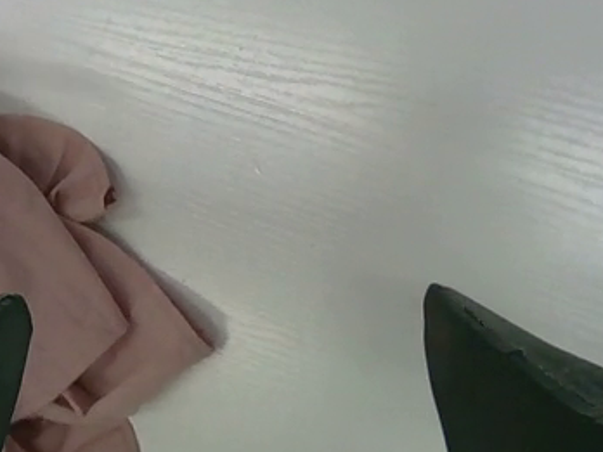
What's the distance from my viewpoint to the spot @ (2, 265)?
about 30.8cm
Camera distance of the point at (104, 160)?
about 33.9cm
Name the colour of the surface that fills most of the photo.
The surface is a pale greyish white.
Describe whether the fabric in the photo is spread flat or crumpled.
Crumpled and loosely folded
For this image, determine the depth of the point at (203, 220).
about 32.8cm
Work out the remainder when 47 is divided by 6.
The remainder is 5, because 6 times 7 is 42.
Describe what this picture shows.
A crumpled dusty-pink cloth lies at the left on a pale, wood-grained surface, with dark gripper fingers showing at the lower left and right edges.
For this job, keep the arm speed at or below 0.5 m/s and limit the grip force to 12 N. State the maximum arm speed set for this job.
0.5 m/s
